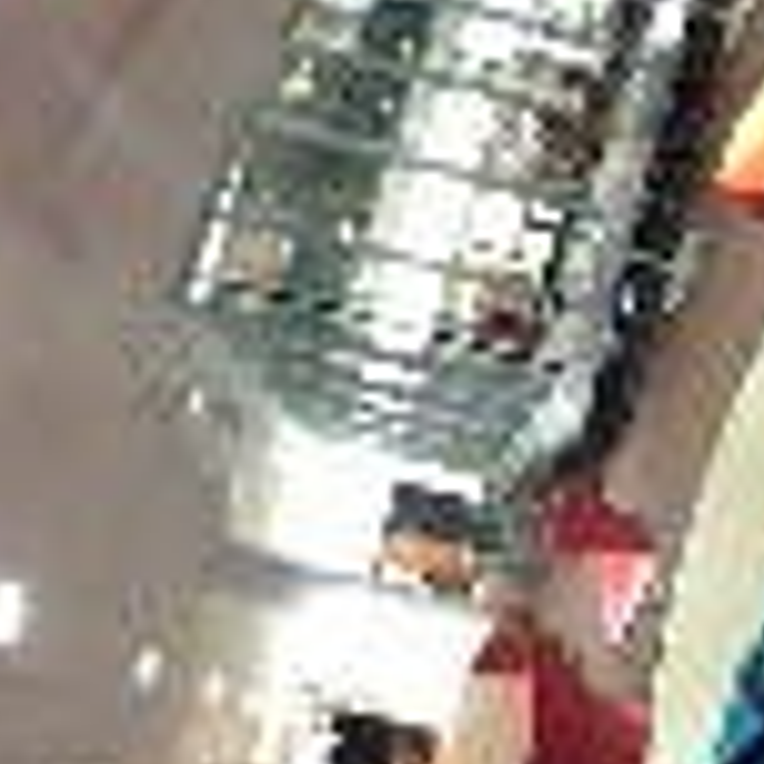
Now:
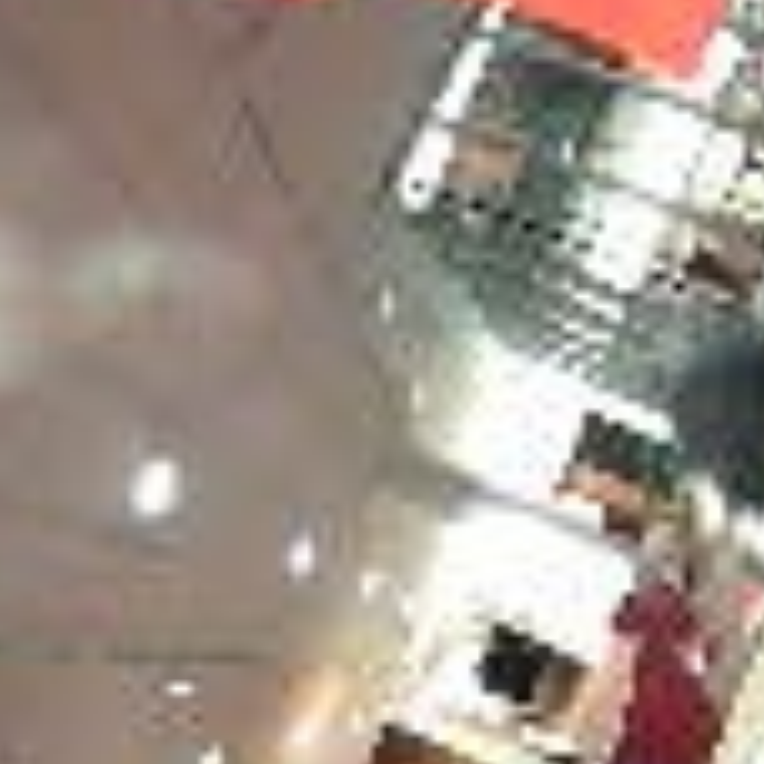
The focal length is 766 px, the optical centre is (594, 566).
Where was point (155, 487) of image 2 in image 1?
[3, 615]
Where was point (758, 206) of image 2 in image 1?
[533, 259]
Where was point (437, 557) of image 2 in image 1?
[274, 651]
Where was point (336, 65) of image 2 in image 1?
[127, 166]
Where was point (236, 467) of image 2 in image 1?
[74, 584]
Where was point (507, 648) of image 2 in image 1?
[351, 734]
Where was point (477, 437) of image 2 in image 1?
[293, 524]
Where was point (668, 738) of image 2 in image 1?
[580, 746]
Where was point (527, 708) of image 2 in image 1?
out of view
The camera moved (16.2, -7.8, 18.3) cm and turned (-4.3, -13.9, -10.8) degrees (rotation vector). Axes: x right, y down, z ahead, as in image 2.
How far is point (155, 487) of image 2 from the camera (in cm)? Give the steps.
Same point in image 1: (3, 615)
Lens distortion: too large to triangulate
Depth by eye ≈ 310.5 cm
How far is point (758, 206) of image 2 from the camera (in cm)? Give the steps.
Same point in image 1: (533, 259)
Lens distortion: too large to triangulate
Depth by eye ≈ 422.0 cm
